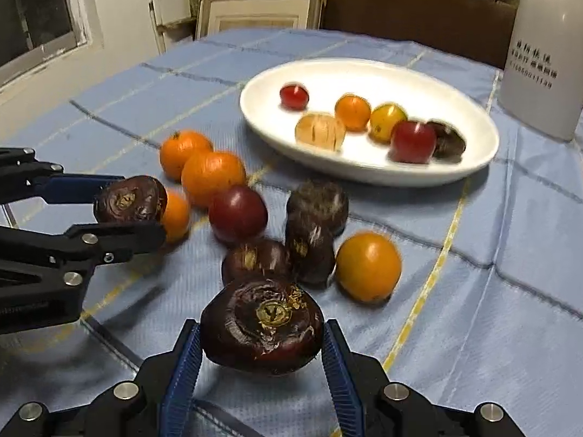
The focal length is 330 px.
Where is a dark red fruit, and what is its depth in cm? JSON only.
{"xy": [238, 211], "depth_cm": 19.8}
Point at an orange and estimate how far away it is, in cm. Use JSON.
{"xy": [367, 259], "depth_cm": 16.5}
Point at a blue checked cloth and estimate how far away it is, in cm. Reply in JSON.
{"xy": [508, 328], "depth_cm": 15.4}
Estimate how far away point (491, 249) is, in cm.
19.6
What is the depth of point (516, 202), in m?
0.228
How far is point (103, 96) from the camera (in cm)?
45.4
